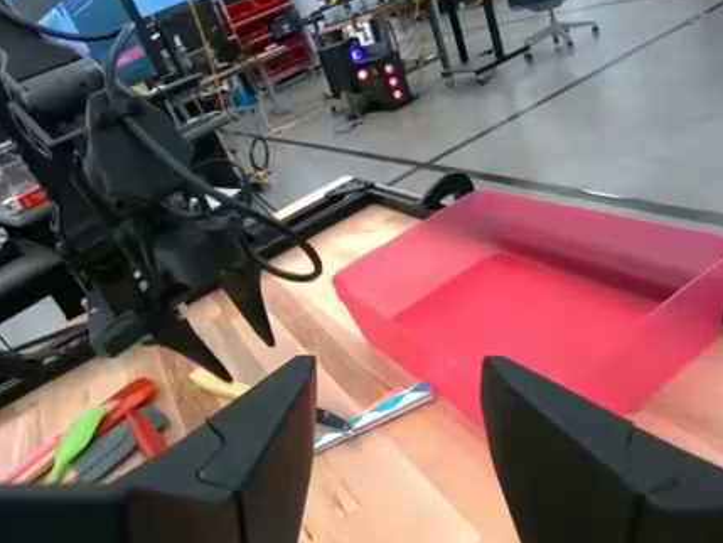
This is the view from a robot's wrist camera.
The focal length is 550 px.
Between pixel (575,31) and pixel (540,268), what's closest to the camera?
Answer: Pixel (540,268)
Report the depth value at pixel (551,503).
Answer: Approximately 8 centimetres
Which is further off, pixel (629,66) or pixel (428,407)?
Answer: Pixel (629,66)
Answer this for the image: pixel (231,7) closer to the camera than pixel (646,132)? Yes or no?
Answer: No
